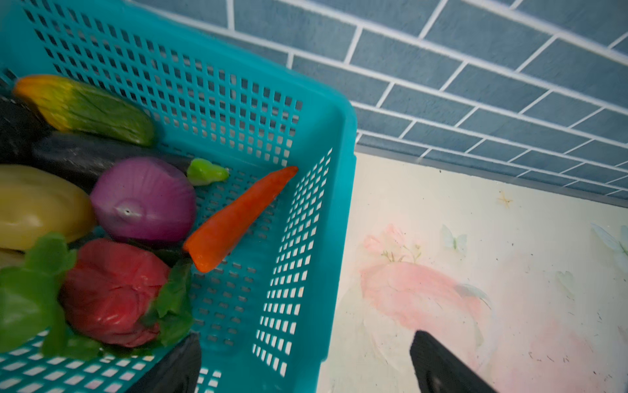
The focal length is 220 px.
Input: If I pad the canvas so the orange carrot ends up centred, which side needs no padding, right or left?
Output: right
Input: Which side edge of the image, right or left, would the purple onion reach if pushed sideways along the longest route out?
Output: right
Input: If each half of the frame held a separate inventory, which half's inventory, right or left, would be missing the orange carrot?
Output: right
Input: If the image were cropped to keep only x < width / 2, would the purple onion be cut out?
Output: no
